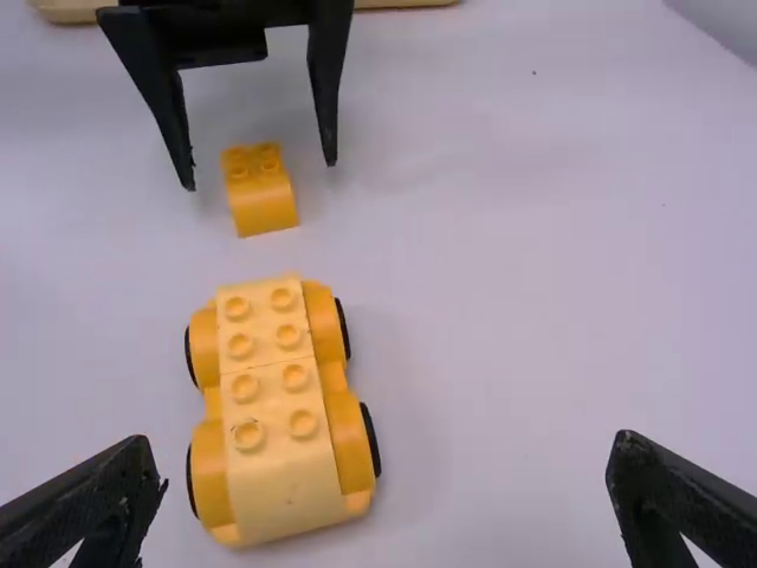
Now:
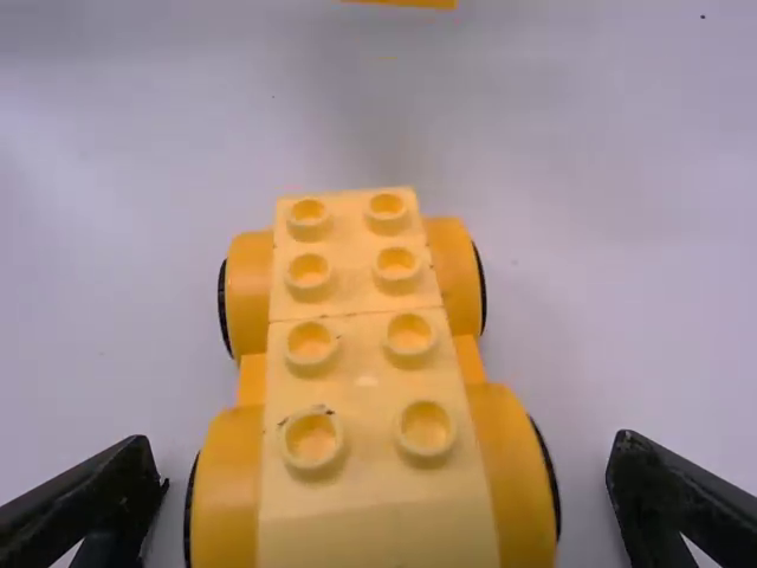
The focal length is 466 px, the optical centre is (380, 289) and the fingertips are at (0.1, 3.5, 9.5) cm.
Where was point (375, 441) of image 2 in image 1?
[278, 431]
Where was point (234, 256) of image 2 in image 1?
[193, 326]
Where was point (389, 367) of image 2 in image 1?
[284, 393]
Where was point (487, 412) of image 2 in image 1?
[341, 409]
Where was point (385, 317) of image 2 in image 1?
[281, 366]
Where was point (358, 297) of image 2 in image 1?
[267, 354]
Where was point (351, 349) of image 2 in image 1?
[265, 386]
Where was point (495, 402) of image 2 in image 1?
[345, 403]
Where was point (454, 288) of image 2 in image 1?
[325, 335]
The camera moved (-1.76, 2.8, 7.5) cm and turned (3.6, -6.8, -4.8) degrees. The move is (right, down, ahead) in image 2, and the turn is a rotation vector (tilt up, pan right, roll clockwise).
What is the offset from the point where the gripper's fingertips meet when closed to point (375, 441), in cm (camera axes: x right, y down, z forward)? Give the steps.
In image 1: (278, 431)
Lens distortion: small
With the camera's turn undone = (278, 431) rotated by (-3.6, 6.8, 4.8) degrees = (321, 454)
Shift in x = 321 - 375 = -54 px
Pixels from centre = 321 - 380 = -59 px
Depth = (focal length * move right - pixels from centre * move ahead) / shift = (466 * (-1.76) - (-59) * 7.5) / (-54) = (-820.16 - (-442.5)) / (-54) = -377.66 / (-54) = 7.0 cm
Right of the camera = (x - centre x) * depth / focal length = (375 - 380) * 7.0 / 466 = -0.1 cm
Down from the camera = (y - centre y) * depth / focal length = (441 - 289) * 7.0 / 466 = 2.3 cm
From the fingertips = (right, down, depth) - fingertips = (-0.1, 2.3, 7.0) - (0.1, 3.5, 9.5) = (-0.2, -1.2, -2.5) cm
Is that point where the fingertips would close? no
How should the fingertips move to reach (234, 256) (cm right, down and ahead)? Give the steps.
In image 1: (193, 326)
Lens distortion: small
With the camera's turn undone = (193, 326) rotated by (-3.6, 6.8, 4.8) degrees = (250, 341)
Shift in y = 341 - 256 = 85 px
Pixels from centre = 341 - 289 = 52 px
Depth = (focal length * move down - pixels from centre * move ahead) / shift = (466 * 2.8 - 52 * 7.5) / 85 = (1304.8 - 390) / 85 = 914.8 / 85 = 10.8 cm
Right of the camera = (x - centre x) * depth / focal length = (234 - 380) * 10.8 / 466 = -3.4 cm
Down from the camera = (y - centre y) * depth / focal length = (256 - 289) * 10.8 / 466 = -0.8 cm
From the fingertips = (right, down, depth) - fingertips = (-3.4, -0.8, 10.8) - (0.1, 3.5, 9.5) = (-3.5, -4.3, 1.3) cm
Is that point where the fingertips would close? no
